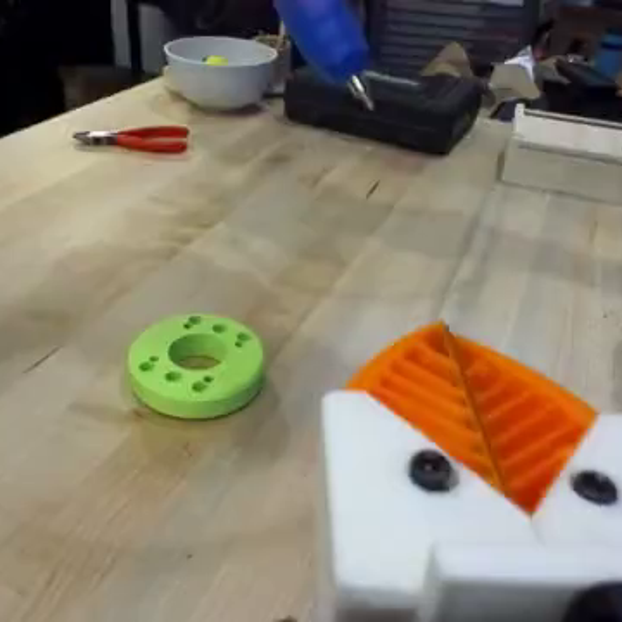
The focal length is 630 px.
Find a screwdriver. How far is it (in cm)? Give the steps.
Location: (323, 35)
Opposite edges: (306, 61), (365, 41)
Span in the image = sqrt((365 - 306)^2 + (61 - 41)^2) = 62 px
Physical span: about 4.2 cm
Distance from the camera = focal length * physical span / span in the image = 630 * 4.2 / 62 = 42.7 cm
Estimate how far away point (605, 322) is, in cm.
51.0
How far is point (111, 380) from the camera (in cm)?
41.2
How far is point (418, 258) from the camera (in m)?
0.572
